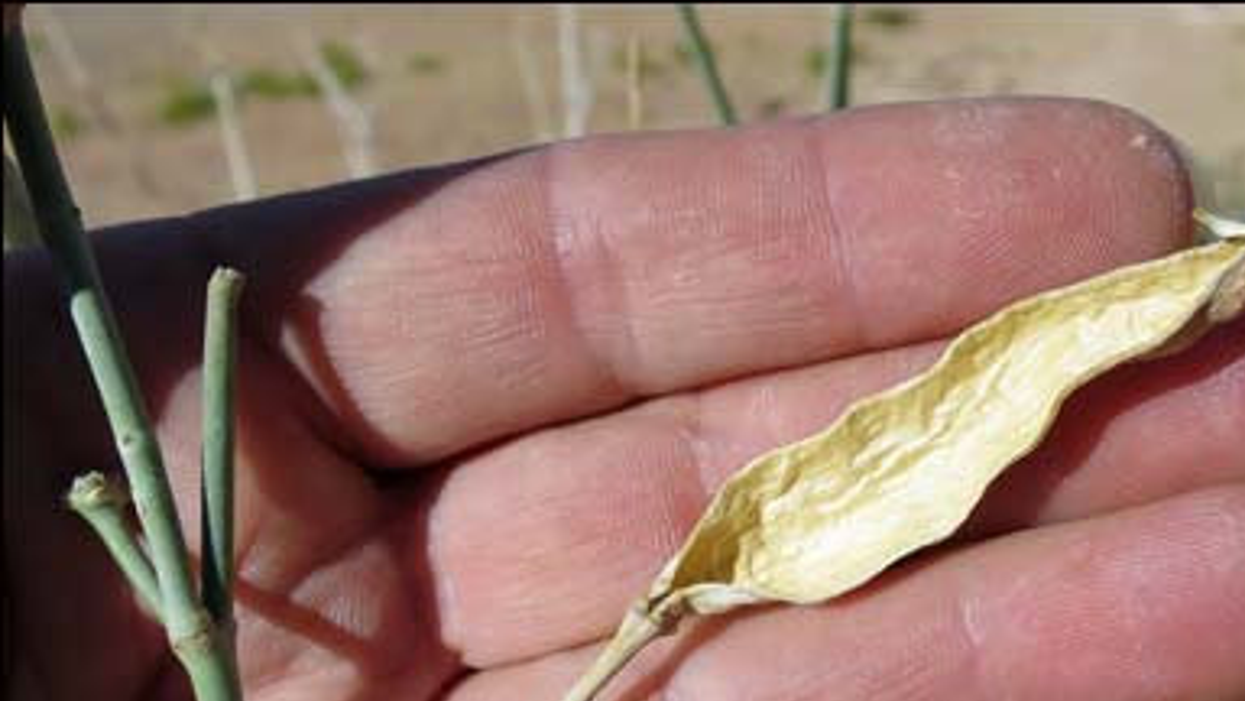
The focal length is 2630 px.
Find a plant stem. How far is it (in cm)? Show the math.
Position in the image: (218, 442)
Opposite edges: (215, 621), (222, 267)
Apparent span = √((222 - 215)² + (621 - 267)²) = 354 px
Physical span ≈ 2.9 cm
Distance = focal length × physical span / apparent span = 2630 × 2.9 / 354 = 21.5 cm
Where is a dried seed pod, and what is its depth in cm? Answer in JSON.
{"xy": [915, 452], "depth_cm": 23.5}
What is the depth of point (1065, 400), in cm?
23.1
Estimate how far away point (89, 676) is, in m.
0.26
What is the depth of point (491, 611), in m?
0.25
